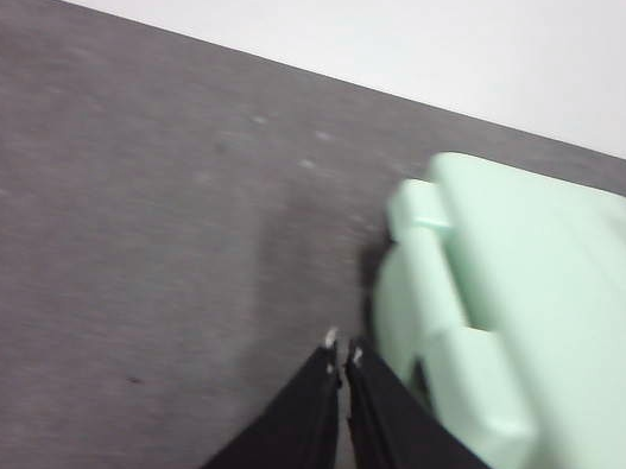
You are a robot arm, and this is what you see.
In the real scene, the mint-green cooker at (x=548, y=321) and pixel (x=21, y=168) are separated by 31.9 centimeters, point to point.
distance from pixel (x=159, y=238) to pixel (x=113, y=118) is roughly 15.6 centimeters
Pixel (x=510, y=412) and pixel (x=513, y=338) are 3.5 centimeters apart.
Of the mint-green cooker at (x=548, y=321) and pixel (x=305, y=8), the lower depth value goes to the mint-green cooker at (x=548, y=321).
